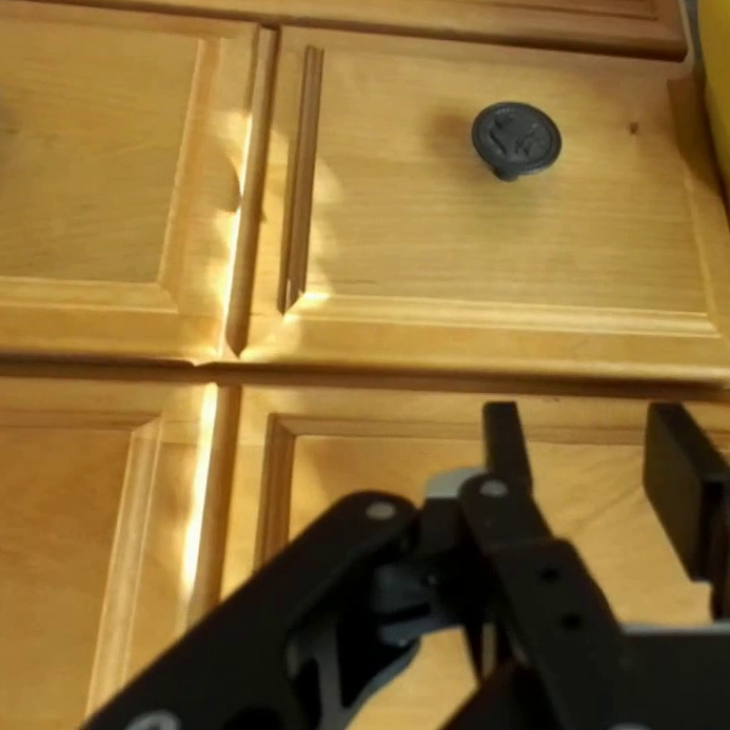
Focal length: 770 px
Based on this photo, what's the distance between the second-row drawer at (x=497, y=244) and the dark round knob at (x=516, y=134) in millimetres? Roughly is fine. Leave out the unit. 38
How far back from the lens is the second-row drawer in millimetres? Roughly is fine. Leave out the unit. 265
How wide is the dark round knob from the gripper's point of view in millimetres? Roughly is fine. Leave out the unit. 30
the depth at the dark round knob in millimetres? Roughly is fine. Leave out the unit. 261
